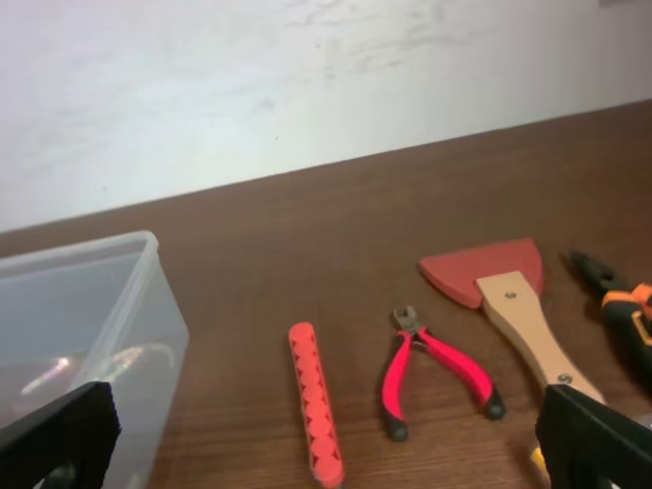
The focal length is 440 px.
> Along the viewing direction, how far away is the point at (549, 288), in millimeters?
About 335 millimeters
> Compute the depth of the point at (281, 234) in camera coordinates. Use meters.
About 0.489 meters
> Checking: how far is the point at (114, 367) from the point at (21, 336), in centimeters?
About 20.6 centimeters
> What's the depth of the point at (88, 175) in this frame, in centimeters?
About 62.7 centimeters
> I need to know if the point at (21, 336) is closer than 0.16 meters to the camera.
Nope
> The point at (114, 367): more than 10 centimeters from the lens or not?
Yep
